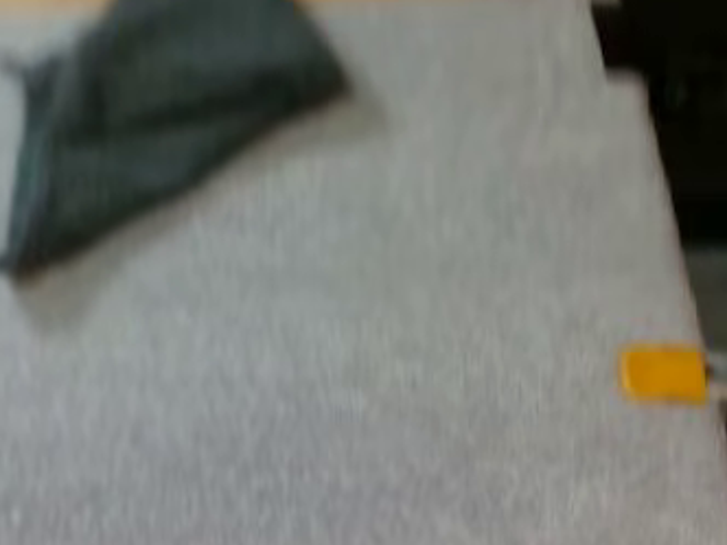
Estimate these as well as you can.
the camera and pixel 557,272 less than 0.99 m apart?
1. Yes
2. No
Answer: 1
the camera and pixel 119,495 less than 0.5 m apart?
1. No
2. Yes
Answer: 2
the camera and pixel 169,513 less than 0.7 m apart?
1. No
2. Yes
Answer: 2
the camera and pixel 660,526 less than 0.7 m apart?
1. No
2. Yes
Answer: 2
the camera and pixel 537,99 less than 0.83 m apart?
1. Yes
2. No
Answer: 1
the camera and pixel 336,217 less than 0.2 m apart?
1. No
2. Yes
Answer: 1
